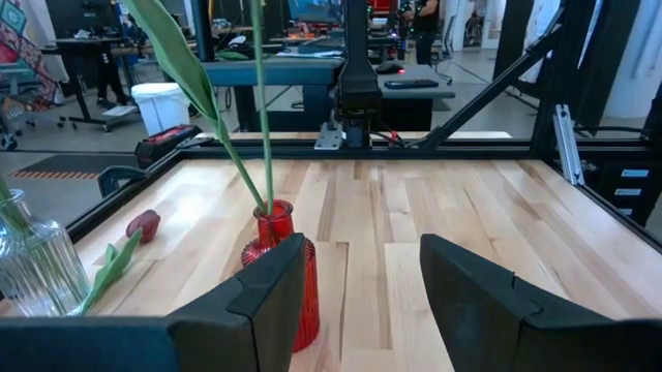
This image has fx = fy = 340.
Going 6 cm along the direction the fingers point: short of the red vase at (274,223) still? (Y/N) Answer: Y
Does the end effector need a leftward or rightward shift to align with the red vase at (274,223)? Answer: left
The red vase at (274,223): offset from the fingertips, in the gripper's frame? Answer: left: 5.4 cm, then down: 5.3 cm, then forward: 12.6 cm
